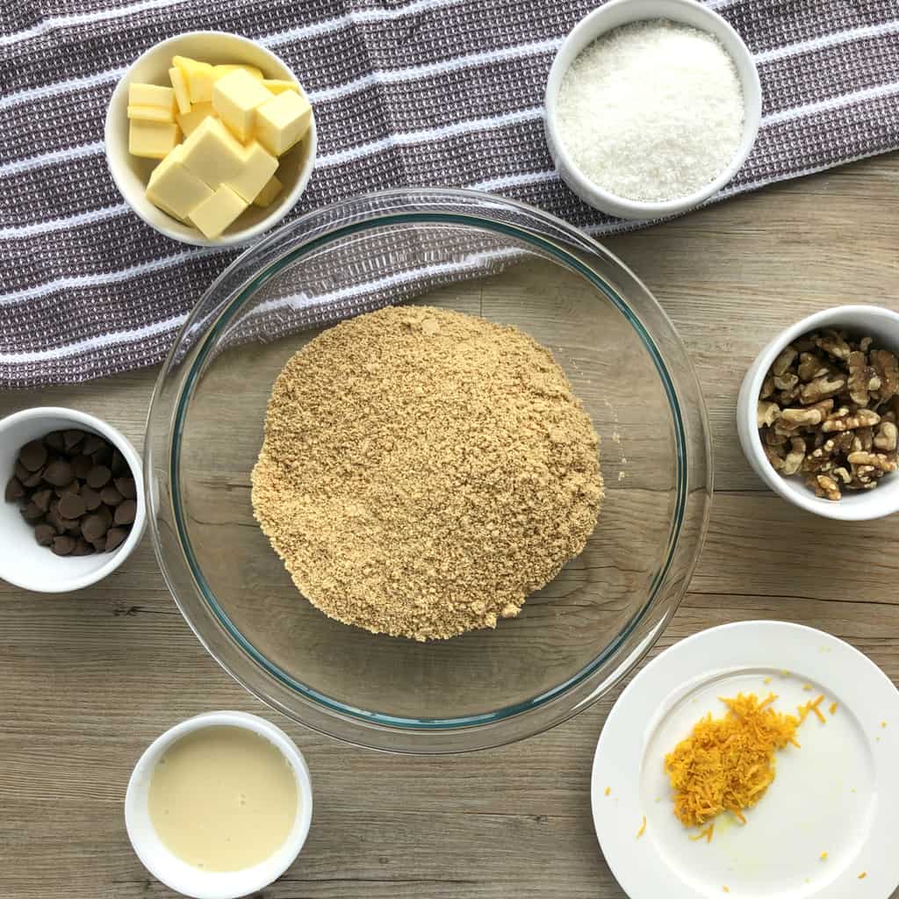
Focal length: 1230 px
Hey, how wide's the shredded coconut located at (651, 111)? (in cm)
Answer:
8.6 cm.
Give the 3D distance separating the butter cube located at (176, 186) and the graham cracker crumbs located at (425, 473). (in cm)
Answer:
16.8 cm.
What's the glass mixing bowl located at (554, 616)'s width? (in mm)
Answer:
269 mm.
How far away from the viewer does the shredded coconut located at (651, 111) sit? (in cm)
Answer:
56.4 cm.
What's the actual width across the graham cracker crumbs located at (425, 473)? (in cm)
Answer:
15.6 cm.
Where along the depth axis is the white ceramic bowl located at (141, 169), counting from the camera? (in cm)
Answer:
57.3 cm.
